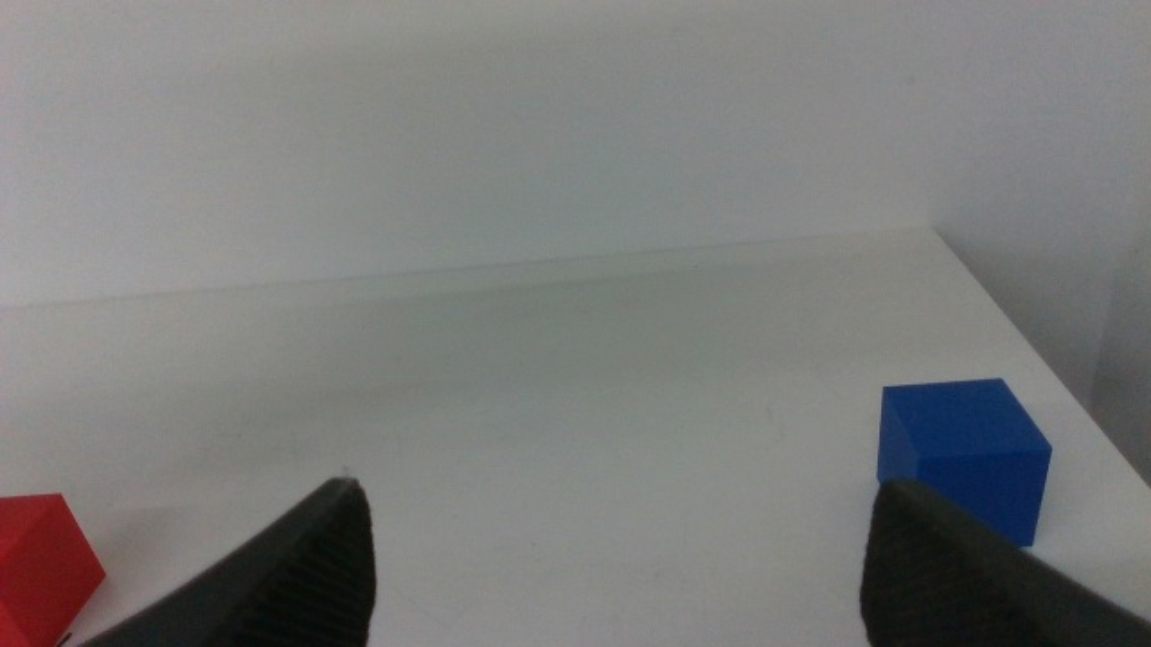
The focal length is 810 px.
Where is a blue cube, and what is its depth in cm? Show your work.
Pixel: (964, 457)
Edges: (879, 449), (1049, 466)
Span in pixels = sqrt((1049 - 879)**2 + (466 - 449)**2) = 171 px
Real span ~ 6.5 cm
Depth = focal length * real span / span in pixels = 810 * 6.5 / 171 = 30.8 cm
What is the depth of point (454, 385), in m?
0.50
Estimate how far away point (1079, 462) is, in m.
0.38
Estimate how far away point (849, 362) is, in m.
0.48
